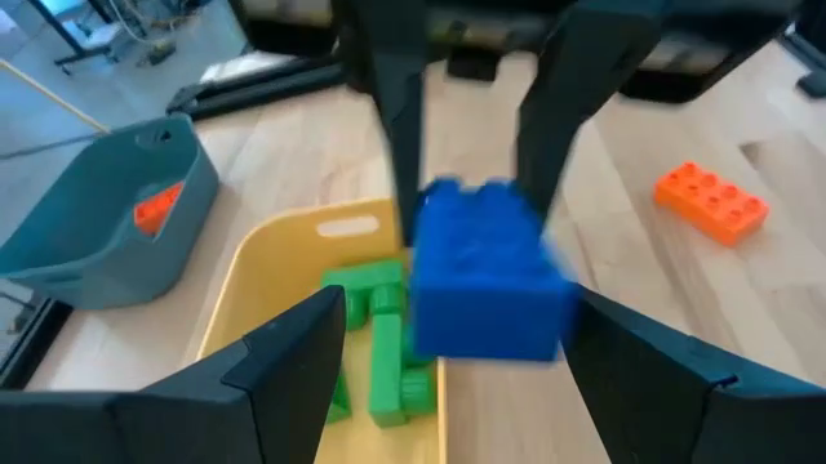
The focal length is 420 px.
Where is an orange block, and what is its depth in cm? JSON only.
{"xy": [718, 206], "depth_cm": 28.8}
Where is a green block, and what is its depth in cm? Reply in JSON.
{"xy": [389, 414], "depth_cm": 24.9}
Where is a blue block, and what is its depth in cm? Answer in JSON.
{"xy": [492, 291], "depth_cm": 9.0}
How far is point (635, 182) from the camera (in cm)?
34.5
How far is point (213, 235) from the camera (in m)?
0.439
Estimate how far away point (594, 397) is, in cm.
9.0
